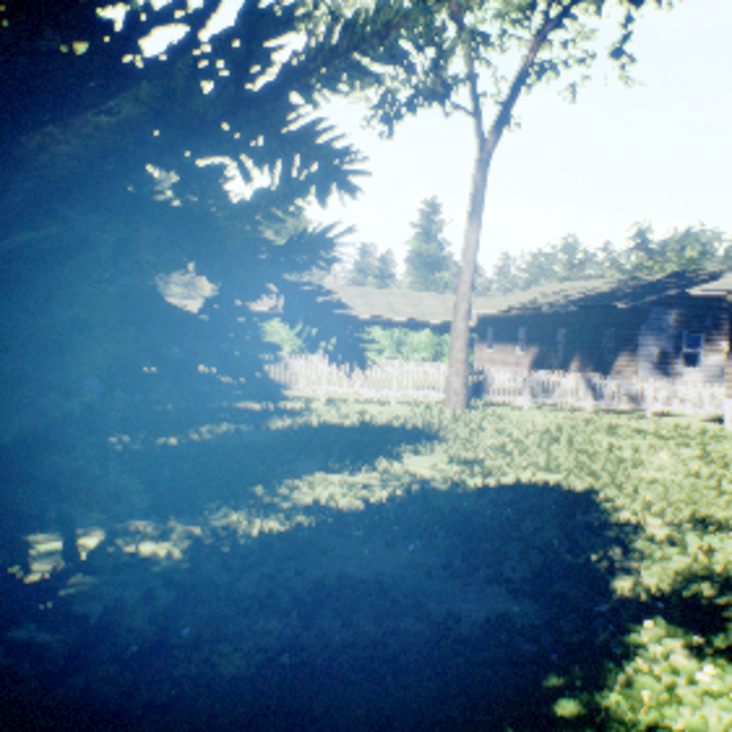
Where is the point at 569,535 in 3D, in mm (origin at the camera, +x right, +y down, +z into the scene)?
(2382, 1942, 9946)

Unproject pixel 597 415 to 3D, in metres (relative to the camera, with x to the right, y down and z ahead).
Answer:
(8.17, 1.65, 29.45)

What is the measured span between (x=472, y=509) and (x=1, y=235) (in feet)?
30.1

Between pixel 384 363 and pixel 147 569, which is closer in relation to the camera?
pixel 147 569

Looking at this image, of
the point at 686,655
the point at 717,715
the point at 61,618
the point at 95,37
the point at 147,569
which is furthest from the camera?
the point at 147,569

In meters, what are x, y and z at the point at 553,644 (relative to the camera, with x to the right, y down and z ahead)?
(1.38, 2.01, 6.32)

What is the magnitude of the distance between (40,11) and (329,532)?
703 cm

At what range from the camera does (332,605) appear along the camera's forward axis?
7.03 m

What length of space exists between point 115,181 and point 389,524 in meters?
8.64

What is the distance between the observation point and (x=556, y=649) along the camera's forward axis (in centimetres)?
629

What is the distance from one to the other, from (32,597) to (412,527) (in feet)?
24.1

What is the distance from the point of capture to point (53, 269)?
6.34ft

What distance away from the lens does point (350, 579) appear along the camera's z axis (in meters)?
7.57

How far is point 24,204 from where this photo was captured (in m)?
1.63

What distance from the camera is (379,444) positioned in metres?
17.0

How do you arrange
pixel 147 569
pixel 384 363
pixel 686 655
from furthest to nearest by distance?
1. pixel 384 363
2. pixel 147 569
3. pixel 686 655

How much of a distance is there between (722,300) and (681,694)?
33769 mm

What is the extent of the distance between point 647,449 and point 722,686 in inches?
565

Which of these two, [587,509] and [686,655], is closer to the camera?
[686,655]

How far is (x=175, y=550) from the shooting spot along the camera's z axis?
836 cm

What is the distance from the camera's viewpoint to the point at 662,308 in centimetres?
3543

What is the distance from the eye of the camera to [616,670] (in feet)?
19.4
